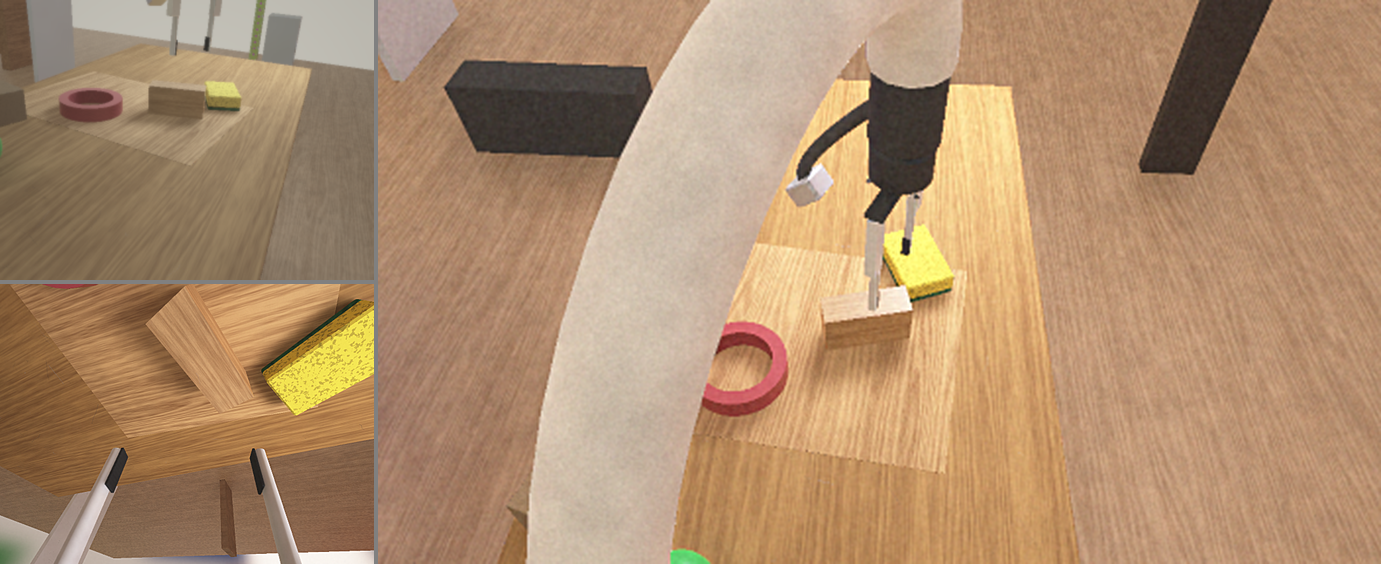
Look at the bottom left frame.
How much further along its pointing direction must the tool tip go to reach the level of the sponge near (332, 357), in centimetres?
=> Roughly 8.2 cm.
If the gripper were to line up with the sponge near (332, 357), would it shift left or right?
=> Hmm, right.
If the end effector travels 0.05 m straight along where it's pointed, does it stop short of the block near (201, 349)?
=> yes
